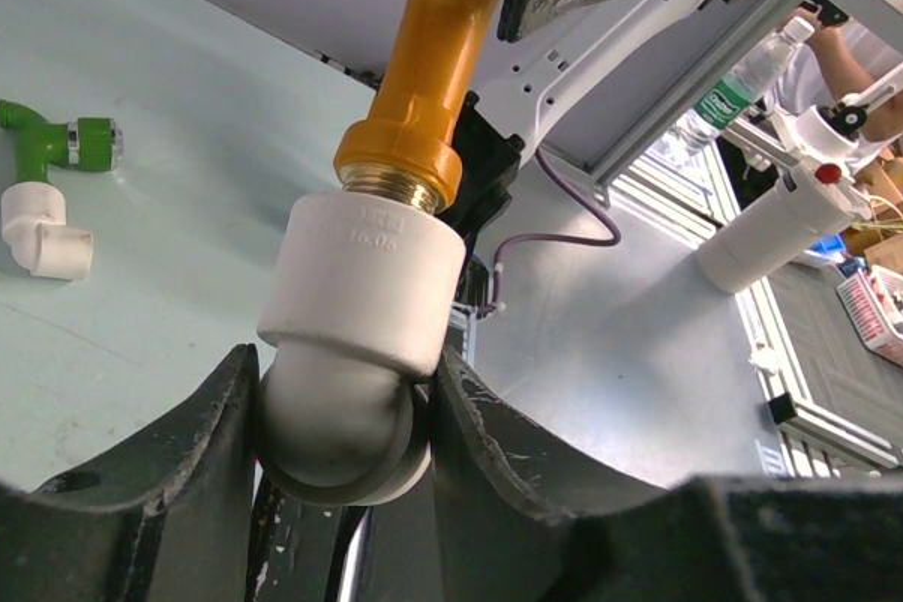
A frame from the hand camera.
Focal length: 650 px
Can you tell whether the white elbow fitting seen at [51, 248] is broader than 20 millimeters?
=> Yes.
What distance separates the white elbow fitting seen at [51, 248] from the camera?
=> 38.9 centimeters.
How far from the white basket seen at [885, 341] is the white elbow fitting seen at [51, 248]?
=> 378.2 centimeters.
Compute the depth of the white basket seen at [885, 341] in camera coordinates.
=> 303.1 centimeters.
